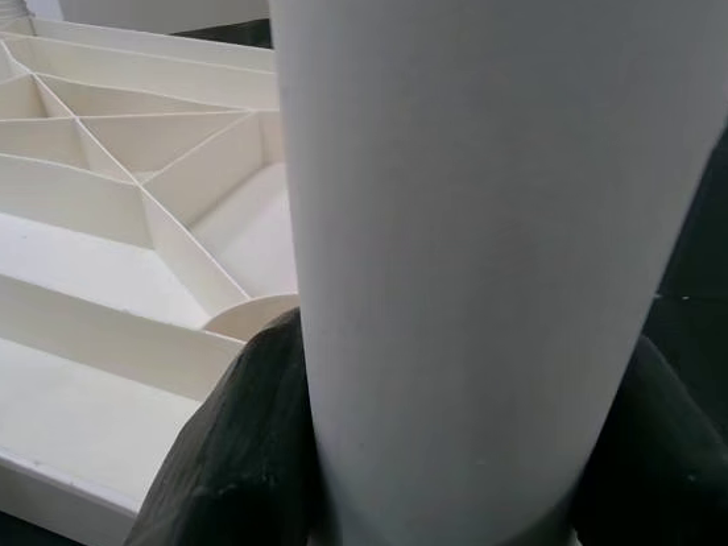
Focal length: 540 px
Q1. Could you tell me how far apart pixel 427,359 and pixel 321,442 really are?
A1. Approx. 1.9 centimeters.

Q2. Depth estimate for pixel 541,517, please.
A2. Approx. 6.0 centimeters.

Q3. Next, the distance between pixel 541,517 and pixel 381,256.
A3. Approx. 3.6 centimeters.

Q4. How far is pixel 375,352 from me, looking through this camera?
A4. Approx. 5.3 centimeters.

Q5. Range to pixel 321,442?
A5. Approx. 6.2 centimeters.

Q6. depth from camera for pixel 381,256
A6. Approx. 5.1 centimeters.

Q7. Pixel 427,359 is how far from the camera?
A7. Approx. 5.1 centimeters.

